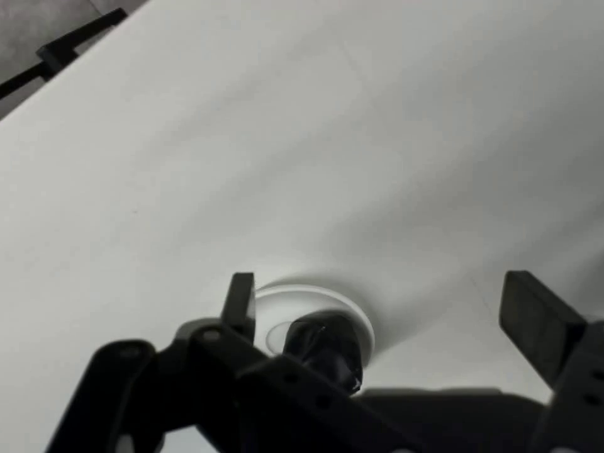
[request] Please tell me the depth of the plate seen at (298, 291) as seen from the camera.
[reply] It's about 32.0cm away.
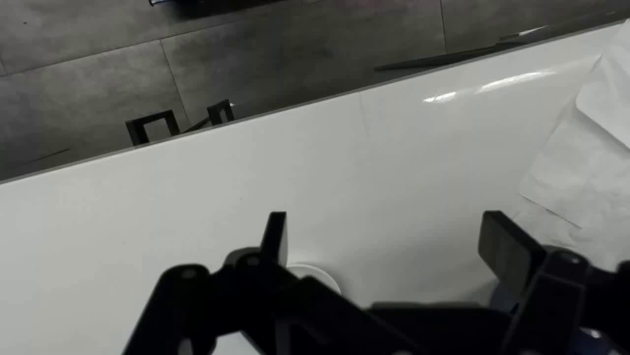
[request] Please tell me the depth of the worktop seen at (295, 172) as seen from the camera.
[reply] It's about 40.8cm away.
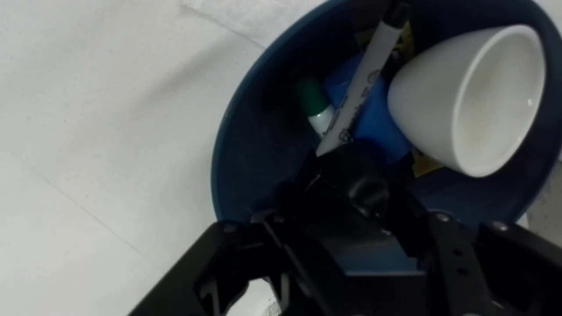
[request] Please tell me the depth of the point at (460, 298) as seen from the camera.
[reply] It's about 7.5cm away.
